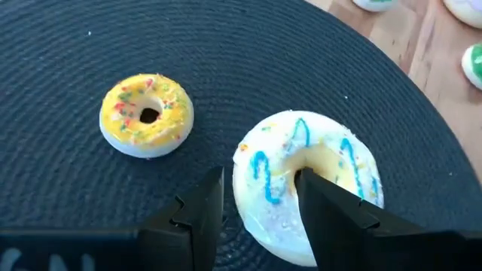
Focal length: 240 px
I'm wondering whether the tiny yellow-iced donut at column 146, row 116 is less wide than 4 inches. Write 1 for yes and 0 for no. 1
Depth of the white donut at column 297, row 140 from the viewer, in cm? The camera sees the white donut at column 297, row 140 at a depth of 11.2 centimetres.
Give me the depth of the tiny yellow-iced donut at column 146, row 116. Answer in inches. The range from the camera to the tiny yellow-iced donut at column 146, row 116 is 5.6 inches.
